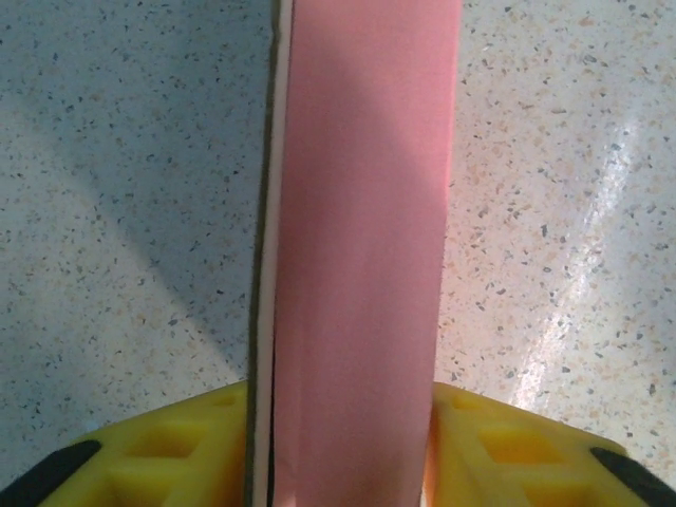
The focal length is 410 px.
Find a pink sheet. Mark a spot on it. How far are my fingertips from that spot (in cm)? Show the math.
Where the fingertips would meet: pixel (343, 404), depth ~ 9.3 cm
Pink sheet: pixel (370, 106), depth ~ 6.6 cm
Forward = object depth - fingertip depth = 6.6 - 9.3 = -2.7 cm
Right of the fingertips ~ 0.4 cm
Down from the fingertips ~ -5.8 cm
Distance = sqrt(forward**2 + right**2 + down**2) = sqrt((-2.7)**2 + 0.4**2 + (-5.8)**2) = 6.4 cm
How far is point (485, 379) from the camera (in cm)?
19.1
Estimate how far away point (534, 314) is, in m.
0.188
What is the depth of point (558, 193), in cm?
18.6
